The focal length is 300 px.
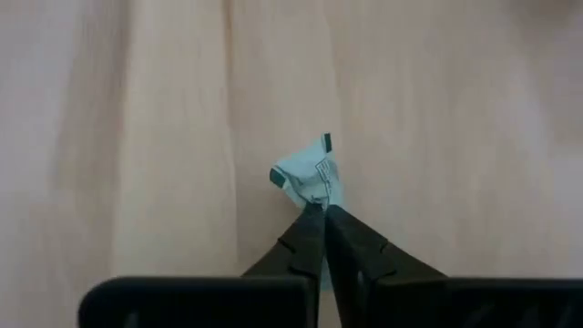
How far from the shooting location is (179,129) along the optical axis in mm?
125

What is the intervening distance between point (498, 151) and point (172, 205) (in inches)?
5.48

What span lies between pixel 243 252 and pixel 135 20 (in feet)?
0.397

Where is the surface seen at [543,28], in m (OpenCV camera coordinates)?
(0.127, -0.070, 0.148)

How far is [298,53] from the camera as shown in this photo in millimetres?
138

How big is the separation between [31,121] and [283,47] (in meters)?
0.114

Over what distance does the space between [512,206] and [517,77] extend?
0.208ft

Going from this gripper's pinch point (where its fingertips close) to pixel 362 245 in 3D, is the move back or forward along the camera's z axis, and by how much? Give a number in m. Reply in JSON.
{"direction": "back", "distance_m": 0.037}

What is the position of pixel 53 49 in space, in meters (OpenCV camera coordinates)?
(-0.110, -0.054, 0.134)

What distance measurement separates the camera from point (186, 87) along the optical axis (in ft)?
0.430

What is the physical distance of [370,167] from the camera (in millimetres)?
123

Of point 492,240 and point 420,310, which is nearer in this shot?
point 420,310

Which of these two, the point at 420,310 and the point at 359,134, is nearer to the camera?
the point at 420,310

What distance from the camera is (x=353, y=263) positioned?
0.232 ft

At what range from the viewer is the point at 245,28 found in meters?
0.141

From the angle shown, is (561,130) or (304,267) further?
(561,130)

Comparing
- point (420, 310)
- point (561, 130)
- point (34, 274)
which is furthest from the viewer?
point (561, 130)

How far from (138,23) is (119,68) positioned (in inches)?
1.02

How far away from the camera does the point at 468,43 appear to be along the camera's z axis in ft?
0.473

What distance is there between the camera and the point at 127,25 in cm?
13.9

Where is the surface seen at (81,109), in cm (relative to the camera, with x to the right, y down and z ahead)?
(-9.1, -2.4, 12.6)

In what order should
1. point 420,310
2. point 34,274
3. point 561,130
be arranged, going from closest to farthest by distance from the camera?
point 420,310 < point 34,274 < point 561,130

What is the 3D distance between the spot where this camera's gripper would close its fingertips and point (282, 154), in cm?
3.1

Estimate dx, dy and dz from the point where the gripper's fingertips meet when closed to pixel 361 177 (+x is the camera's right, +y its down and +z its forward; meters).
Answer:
(0.017, -0.014, 0.013)

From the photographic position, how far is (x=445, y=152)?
12.7cm

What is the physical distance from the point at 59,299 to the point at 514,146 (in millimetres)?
191

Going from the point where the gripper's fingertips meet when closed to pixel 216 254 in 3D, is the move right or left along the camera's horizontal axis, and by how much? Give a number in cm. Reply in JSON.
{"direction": "left", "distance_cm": 3.9}
